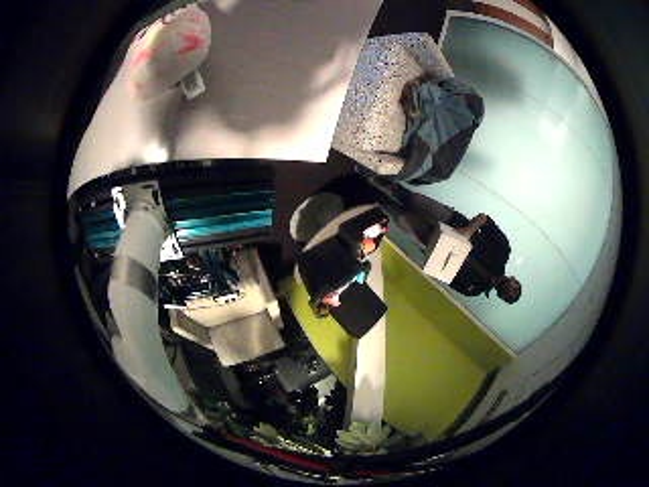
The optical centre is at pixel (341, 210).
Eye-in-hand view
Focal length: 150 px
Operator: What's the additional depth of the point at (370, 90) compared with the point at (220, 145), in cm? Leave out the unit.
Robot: 51.6
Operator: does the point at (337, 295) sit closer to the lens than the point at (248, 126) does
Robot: No
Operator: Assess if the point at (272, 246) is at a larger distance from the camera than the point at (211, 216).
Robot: Yes
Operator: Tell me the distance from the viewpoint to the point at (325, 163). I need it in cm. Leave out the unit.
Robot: 124.8
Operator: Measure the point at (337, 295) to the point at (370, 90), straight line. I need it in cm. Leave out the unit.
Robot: 114.3
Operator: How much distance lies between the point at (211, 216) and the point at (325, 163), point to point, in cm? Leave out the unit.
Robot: 107.6
